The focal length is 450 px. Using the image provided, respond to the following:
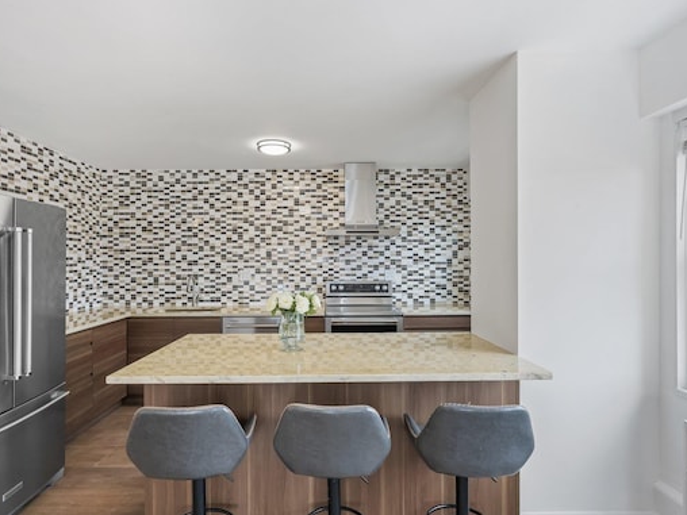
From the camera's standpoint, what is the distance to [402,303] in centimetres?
521

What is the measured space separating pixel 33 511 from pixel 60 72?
2.56 m

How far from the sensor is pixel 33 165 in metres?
3.73

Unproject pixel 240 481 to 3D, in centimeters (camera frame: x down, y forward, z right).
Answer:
(117, 231, -54)

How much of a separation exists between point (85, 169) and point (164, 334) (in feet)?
6.41

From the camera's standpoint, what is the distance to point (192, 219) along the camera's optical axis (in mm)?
5109

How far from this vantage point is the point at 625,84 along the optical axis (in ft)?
8.11

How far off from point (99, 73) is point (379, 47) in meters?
1.54

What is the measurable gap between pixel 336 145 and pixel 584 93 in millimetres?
2166

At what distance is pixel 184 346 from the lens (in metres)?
2.73

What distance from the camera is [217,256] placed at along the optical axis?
5126mm

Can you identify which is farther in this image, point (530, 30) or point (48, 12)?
point (530, 30)

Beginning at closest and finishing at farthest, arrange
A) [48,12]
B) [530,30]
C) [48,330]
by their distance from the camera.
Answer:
[48,12] → [530,30] → [48,330]

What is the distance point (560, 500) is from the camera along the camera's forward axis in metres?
2.41

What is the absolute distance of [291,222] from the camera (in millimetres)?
5158

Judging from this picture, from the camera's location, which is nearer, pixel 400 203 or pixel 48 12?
pixel 48 12

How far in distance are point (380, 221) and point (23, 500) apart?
400 centimetres

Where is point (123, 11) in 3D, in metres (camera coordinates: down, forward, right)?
(-1.04, 1.87, -0.93)

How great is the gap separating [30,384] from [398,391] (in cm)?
215

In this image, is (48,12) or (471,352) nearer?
(48,12)

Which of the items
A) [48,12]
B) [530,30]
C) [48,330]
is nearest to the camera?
[48,12]

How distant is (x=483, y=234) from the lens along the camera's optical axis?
2878 mm

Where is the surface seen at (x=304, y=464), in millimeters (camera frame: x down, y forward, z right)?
(852, 1831, -160)
